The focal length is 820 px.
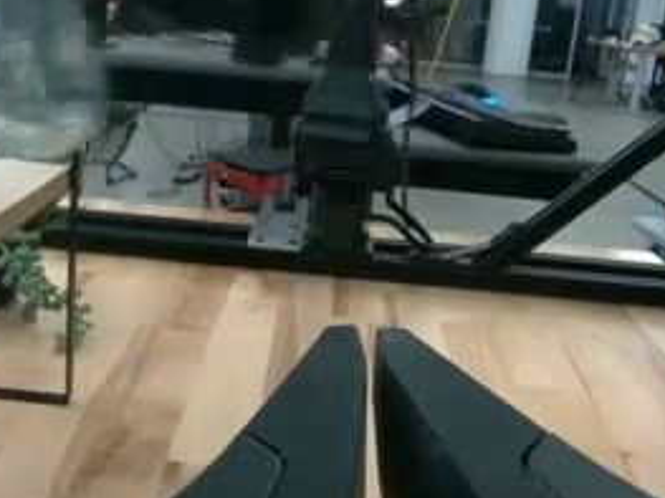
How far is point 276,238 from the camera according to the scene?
0.738m

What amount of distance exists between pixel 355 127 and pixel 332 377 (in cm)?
61.1

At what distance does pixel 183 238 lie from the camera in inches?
28.56

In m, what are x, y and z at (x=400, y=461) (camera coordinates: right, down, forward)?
(0.007, 0.023, 0.089)

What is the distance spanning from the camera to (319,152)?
70.0 centimetres

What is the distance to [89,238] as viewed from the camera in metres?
0.710

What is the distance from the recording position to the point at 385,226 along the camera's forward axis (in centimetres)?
78.9

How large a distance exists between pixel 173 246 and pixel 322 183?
143mm

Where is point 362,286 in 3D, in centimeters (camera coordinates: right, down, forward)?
(2.4, 3.1, 69.4)

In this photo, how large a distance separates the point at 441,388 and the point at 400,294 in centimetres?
60.6

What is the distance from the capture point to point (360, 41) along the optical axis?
663 millimetres

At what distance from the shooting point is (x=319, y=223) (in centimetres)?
72.9

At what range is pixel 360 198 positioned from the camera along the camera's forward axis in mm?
717

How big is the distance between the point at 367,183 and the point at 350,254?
0.063 metres

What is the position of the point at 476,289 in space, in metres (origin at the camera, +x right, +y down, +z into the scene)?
(0.126, 0.035, 0.730)

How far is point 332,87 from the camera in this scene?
682 millimetres
